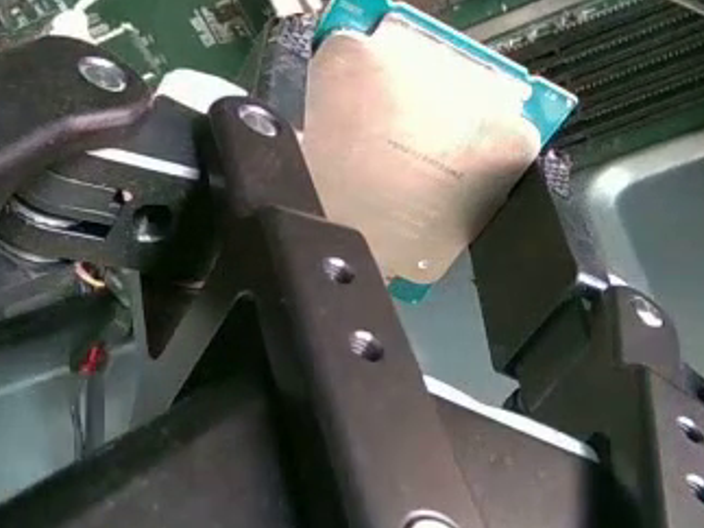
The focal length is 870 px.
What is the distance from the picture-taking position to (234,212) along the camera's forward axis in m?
0.10

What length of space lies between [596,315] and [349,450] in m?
0.06

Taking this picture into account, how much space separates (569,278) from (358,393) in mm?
62

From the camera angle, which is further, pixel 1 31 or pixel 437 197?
pixel 1 31

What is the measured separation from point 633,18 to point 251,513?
7.76 inches

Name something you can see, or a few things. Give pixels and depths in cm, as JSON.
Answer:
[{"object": "cpu", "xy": [428, 156], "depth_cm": 14.7}]

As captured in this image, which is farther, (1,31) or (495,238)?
(1,31)

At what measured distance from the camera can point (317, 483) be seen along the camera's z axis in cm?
6.8

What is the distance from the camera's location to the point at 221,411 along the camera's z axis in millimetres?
74

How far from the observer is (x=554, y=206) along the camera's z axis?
13.8 cm

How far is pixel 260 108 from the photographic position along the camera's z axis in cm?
11.5

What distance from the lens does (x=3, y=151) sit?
0.08 m

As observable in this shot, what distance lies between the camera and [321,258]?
87 millimetres

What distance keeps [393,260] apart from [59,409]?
0.18 metres

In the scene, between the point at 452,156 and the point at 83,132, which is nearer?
the point at 83,132

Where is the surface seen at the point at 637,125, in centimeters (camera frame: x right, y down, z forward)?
(8.3, -4.0, 24.9)

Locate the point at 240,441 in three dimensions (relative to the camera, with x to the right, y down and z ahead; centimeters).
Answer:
(-0.9, 1.4, 7.2)

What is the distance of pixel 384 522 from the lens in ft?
0.21
